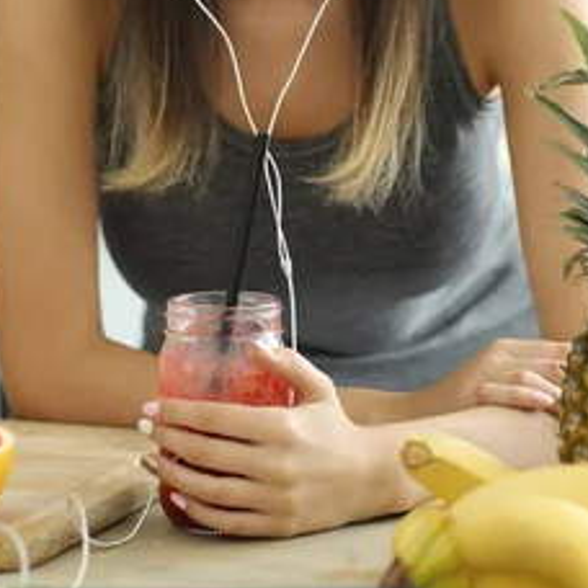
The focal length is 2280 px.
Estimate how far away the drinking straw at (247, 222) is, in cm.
143.0
